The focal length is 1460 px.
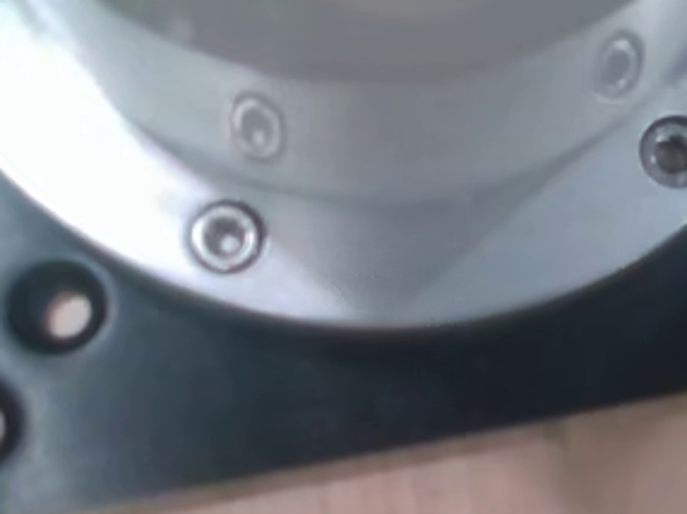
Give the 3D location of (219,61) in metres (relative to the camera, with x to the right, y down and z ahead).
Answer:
(-0.012, -0.019, 0.145)

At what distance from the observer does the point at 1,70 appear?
180 mm

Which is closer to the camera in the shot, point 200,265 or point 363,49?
point 363,49

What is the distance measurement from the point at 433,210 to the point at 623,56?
0.028 metres

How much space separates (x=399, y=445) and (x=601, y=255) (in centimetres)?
3.4

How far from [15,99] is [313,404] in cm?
5.0

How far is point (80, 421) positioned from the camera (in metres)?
0.180

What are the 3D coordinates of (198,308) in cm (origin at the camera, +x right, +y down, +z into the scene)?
(-1.8, 0.6, 18.2)

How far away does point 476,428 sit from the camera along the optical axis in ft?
0.585

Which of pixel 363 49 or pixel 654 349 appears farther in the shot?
pixel 654 349

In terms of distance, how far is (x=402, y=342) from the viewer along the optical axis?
0.179 meters

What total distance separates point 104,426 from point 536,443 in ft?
0.174

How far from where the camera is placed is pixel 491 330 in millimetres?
180

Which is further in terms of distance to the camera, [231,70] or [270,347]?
[270,347]

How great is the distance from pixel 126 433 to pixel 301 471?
22 millimetres

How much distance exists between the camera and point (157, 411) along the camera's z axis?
18.0 cm

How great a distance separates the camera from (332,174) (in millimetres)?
169

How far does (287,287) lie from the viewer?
172 millimetres

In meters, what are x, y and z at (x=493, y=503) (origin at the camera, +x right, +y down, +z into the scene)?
(0.019, 0.031, 0.180)

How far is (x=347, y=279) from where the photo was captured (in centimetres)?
17.2

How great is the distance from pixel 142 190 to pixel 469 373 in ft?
0.147
